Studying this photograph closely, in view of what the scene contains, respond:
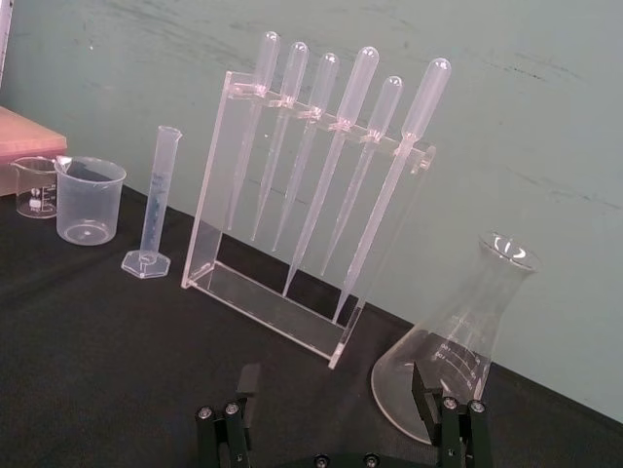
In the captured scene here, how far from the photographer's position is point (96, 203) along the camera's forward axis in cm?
33.3

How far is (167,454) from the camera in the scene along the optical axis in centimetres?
21.6

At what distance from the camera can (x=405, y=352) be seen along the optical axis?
0.951 feet

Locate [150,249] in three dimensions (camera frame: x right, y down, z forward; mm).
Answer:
(-149, 8, 345)

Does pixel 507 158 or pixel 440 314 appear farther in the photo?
pixel 507 158

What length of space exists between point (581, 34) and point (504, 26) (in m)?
0.089

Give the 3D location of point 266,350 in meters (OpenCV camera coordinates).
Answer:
(-0.040, 0.089, 0.310)

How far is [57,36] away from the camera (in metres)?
0.755

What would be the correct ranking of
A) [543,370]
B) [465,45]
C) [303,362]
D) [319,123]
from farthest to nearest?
[543,370] > [465,45] > [303,362] > [319,123]

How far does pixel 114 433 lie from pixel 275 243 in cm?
47.5

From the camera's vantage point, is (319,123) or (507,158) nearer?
(319,123)

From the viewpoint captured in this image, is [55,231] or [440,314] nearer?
[440,314]

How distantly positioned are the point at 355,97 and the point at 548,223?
0.425 meters

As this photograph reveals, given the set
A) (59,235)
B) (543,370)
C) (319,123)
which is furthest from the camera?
(543,370)

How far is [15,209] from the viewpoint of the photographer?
36.6 cm

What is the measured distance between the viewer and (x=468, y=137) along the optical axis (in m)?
0.550

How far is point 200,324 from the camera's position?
0.313m

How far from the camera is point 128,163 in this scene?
802mm

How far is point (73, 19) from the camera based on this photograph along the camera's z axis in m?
0.731

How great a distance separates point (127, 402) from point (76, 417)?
0.027 metres

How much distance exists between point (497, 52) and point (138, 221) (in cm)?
50.0

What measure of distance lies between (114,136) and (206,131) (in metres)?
0.230

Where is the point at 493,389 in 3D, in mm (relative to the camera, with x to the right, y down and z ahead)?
(167, 140, 357)
